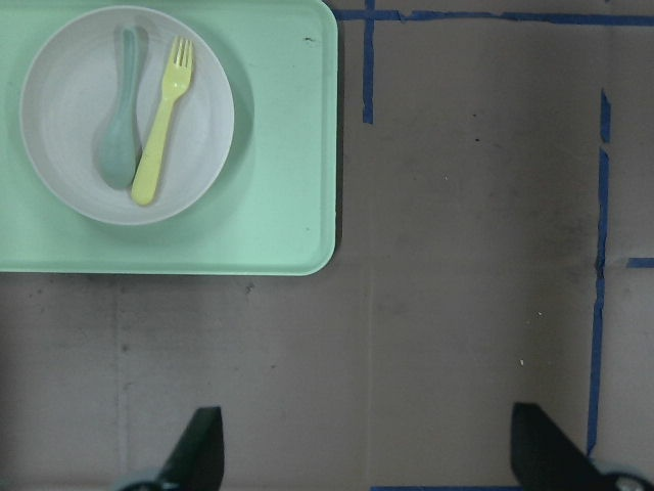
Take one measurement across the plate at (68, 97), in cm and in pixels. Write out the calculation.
Actual span ≈ 19.2 cm
Opposite edges: (20, 115), (233, 115)
Span in the image = 233 - 20 = 213 px
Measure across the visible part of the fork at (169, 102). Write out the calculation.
Actual span ≈ 15.9 cm
Opposite edges: (139, 203), (188, 40)
Span in the image = sqrt((188 - 139)^2 + (203 - 40)^2) = 170 px
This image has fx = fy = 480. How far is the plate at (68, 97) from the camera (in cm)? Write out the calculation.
Depth = focal length * actual span / span in the image = 480 * 19.2 / 213 = 43.3 cm
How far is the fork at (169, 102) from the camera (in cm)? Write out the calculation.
Depth = focal length * actual span / span in the image = 480 * 15.9 / 170 = 44.9 cm
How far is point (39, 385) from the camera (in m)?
0.47
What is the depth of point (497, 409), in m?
0.48
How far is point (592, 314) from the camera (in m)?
0.47
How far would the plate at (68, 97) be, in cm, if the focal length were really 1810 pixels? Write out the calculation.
Depth = focal length * actual span / span in the image = 1810 * 19.2 / 213 = 163.2 cm
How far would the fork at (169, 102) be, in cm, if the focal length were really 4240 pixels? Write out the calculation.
Depth = focal length * actual span / span in the image = 4240 * 15.9 / 170 = 396.6 cm
